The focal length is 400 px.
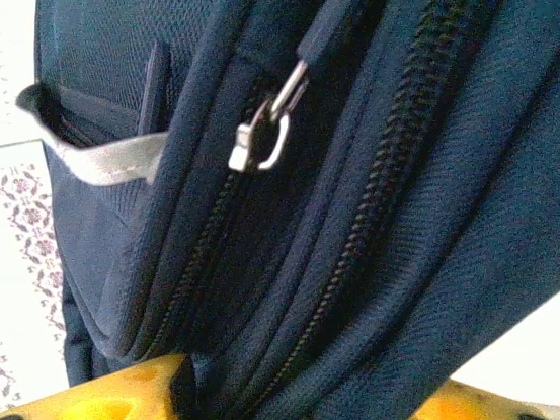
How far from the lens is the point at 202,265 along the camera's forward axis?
0.255 ft

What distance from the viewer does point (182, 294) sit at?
0.259 ft

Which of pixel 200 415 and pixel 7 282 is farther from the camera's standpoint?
pixel 7 282

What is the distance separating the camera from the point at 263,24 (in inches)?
2.46

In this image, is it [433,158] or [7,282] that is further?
[7,282]

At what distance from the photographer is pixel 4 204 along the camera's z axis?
0.664 metres

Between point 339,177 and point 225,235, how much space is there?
25 mm

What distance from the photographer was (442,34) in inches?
2.22

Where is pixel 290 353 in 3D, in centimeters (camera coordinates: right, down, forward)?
(0.2, 2.6, 7.0)

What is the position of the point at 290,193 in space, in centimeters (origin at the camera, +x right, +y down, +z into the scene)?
(0.2, -0.3, 7.2)

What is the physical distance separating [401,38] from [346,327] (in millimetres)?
46

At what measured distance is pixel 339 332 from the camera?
0.226 ft

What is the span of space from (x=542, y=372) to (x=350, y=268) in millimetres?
110

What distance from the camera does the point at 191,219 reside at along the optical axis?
7.3 cm

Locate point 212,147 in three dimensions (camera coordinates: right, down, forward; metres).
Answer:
(-0.012, -0.011, 0.068)

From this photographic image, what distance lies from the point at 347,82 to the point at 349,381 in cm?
4.9

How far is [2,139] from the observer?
2.201ft

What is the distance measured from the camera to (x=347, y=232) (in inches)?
2.55

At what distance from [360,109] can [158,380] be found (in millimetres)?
61

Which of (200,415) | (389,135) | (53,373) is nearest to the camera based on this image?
(389,135)

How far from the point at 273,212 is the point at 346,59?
2.8 cm

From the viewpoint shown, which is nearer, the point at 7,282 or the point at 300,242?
the point at 300,242

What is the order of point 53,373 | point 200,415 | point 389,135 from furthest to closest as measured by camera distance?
1. point 53,373
2. point 200,415
3. point 389,135
